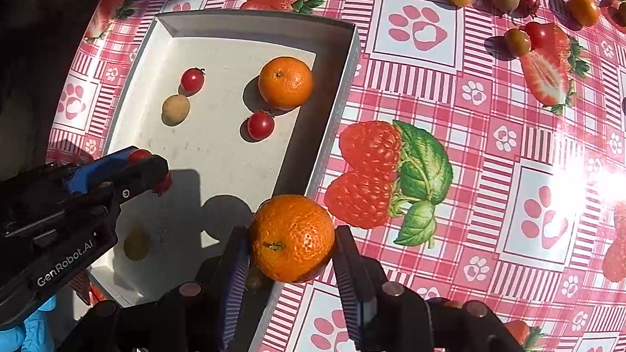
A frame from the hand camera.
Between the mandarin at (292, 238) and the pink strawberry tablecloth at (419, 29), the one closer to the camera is the mandarin.
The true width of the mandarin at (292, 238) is 3.3 centimetres.
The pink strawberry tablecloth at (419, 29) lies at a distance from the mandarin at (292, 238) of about 19.2 centimetres.
